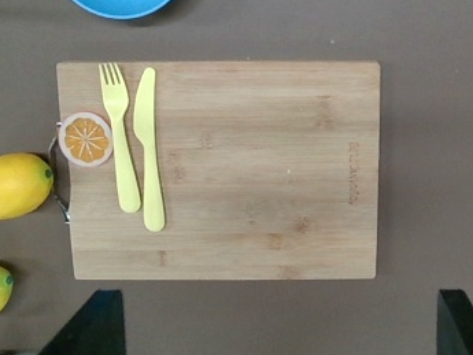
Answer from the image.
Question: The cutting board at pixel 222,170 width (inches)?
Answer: roughly 12.7 in

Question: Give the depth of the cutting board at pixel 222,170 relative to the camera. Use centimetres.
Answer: roughly 55.7 cm

